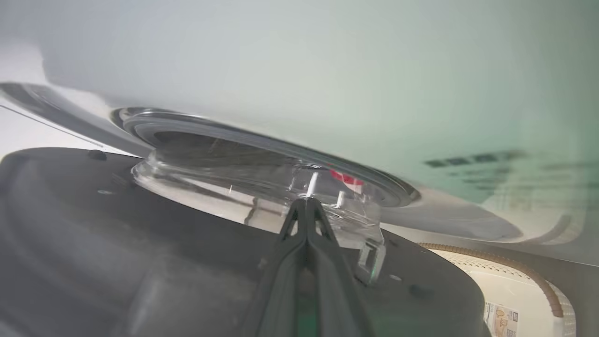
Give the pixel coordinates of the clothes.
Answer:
(346,178)

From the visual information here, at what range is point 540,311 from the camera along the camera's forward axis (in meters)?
0.379

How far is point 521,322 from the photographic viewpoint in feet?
1.292

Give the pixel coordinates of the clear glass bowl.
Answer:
(210, 182)

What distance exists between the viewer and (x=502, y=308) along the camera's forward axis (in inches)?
15.48
